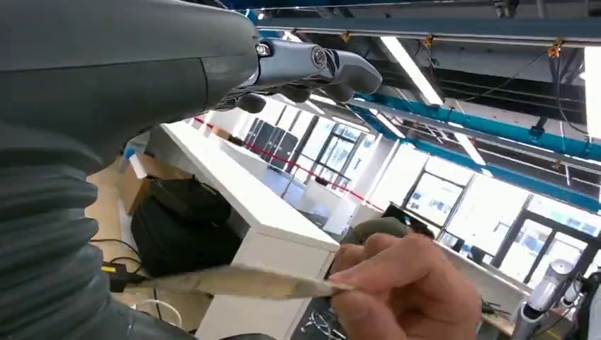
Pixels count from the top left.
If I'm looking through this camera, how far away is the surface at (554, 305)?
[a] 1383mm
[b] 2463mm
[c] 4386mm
a
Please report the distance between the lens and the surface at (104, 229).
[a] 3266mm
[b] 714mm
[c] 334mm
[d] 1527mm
b
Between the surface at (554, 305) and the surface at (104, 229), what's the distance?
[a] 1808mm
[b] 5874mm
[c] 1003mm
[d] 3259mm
a
